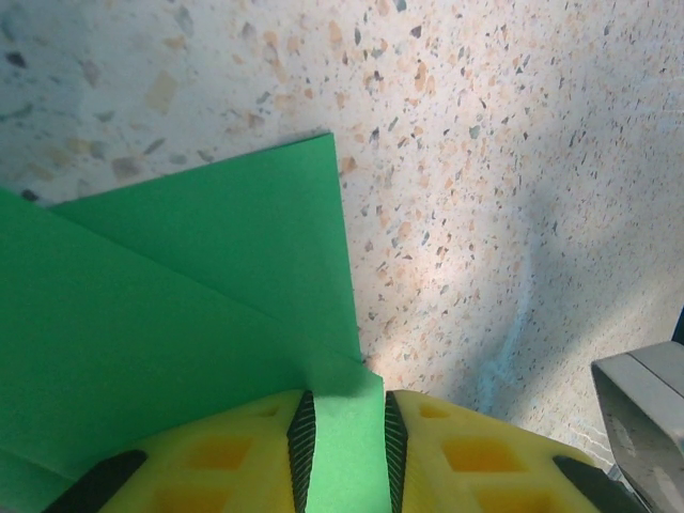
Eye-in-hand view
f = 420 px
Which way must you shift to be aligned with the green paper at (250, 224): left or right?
left

